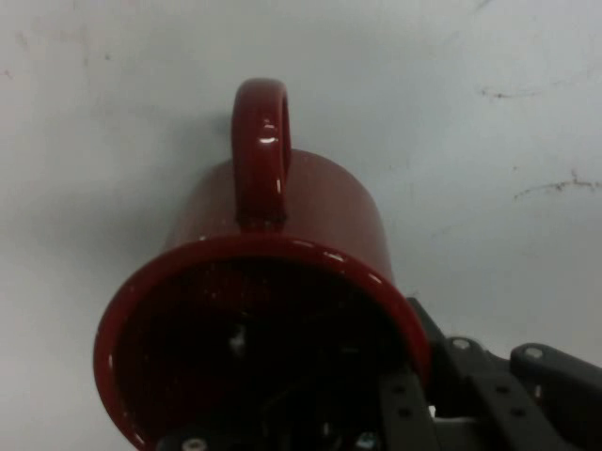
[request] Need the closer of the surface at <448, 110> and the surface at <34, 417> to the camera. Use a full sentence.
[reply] Of the two, the surface at <448, 110> and the surface at <34, 417>, the one nearest the camera is the surface at <448, 110>.
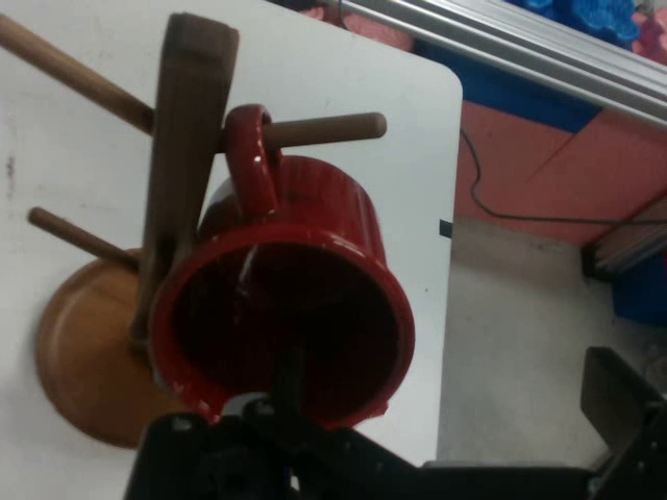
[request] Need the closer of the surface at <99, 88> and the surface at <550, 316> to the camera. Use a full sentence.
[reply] Of the two, the surface at <99, 88> and the surface at <550, 316>, the one nearest the camera is the surface at <99, 88>.
